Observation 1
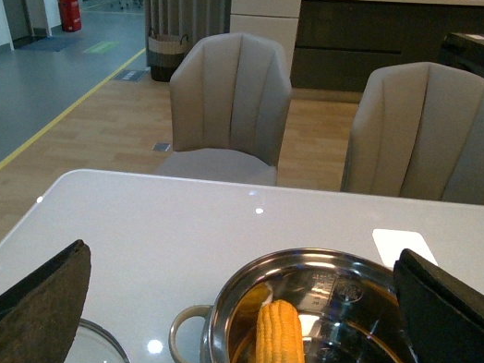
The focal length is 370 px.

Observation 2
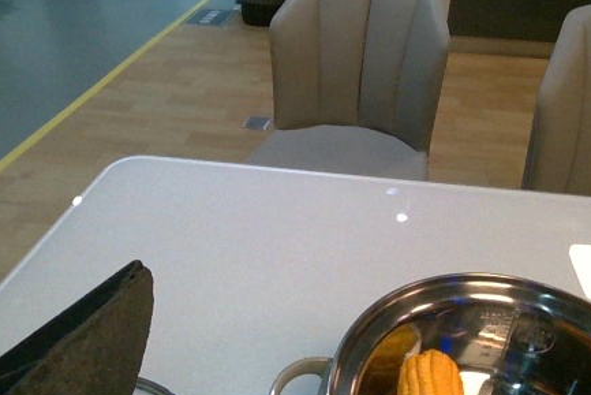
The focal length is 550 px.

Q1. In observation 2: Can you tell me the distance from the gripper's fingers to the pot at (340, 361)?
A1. 26.5 cm

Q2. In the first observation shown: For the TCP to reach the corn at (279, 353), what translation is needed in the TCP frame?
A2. Right: 5.8 cm, down: 24.0 cm, forward: 13.7 cm

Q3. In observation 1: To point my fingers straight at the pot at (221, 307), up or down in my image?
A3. Down

